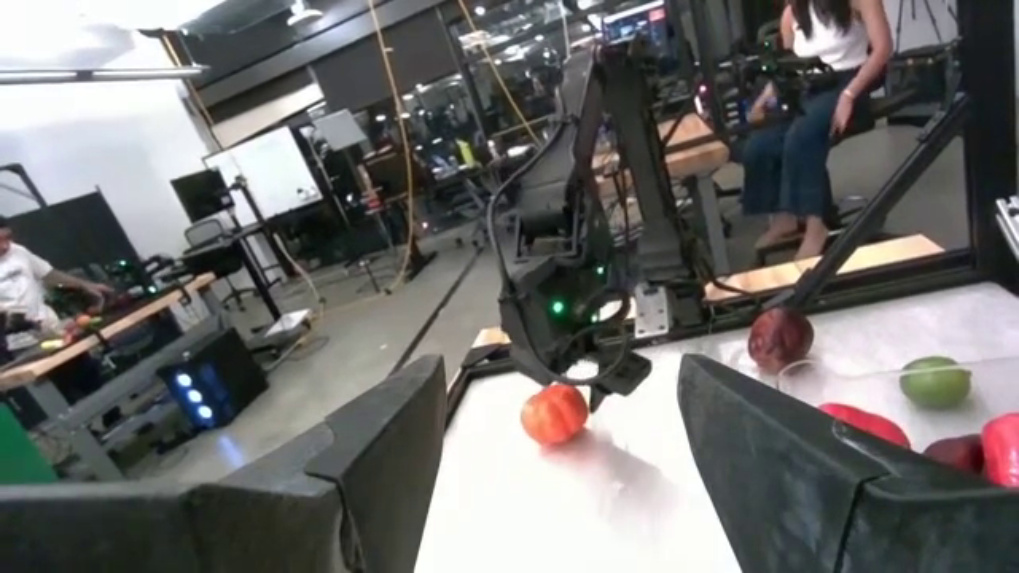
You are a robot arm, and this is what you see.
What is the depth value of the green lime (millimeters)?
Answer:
486 mm.
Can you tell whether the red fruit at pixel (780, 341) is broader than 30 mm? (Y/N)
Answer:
Y.
